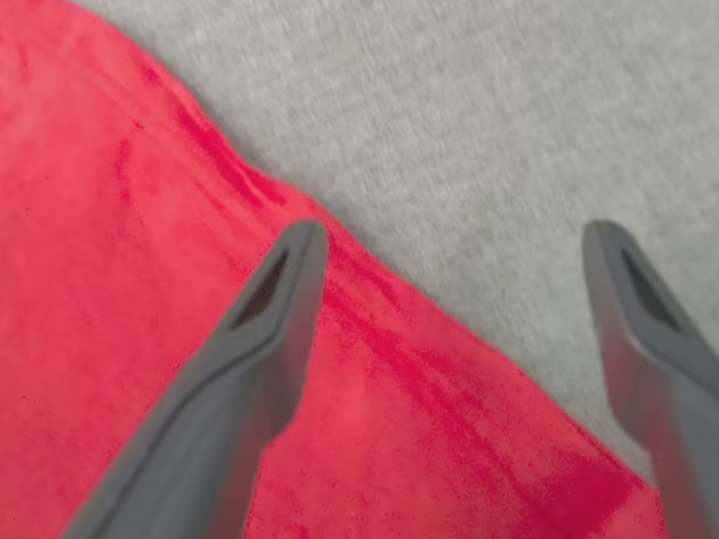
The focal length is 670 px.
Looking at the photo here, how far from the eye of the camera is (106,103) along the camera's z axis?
7.46 inches

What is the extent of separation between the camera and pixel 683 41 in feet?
0.46

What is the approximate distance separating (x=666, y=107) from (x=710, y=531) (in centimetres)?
10.6

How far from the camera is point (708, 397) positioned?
0.07 m

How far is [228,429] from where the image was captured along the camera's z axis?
0.08m

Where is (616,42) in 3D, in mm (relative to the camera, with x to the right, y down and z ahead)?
(61, -54, 146)

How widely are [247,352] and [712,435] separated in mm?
54

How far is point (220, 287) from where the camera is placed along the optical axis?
0.17 m

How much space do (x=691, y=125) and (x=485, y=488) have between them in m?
0.09

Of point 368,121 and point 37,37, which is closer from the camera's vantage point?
point 368,121

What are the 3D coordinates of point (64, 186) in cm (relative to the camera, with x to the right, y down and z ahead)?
(-8.0, -2.3, 18.9)

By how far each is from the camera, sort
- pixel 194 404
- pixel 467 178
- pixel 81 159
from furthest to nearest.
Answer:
pixel 81 159, pixel 467 178, pixel 194 404

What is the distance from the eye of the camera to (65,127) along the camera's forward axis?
0.634ft

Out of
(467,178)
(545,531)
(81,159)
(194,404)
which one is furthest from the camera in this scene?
(81,159)

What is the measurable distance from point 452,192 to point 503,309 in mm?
30

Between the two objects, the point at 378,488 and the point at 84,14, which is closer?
the point at 378,488

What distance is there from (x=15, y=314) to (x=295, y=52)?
0.10m

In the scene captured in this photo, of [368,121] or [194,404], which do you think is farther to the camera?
[368,121]

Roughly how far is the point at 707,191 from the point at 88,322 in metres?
0.15

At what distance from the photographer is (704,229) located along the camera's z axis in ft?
0.44

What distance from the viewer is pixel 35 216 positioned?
18.9cm

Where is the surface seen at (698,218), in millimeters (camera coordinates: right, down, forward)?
(73, -11, 135)

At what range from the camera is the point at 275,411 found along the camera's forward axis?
0.292 ft
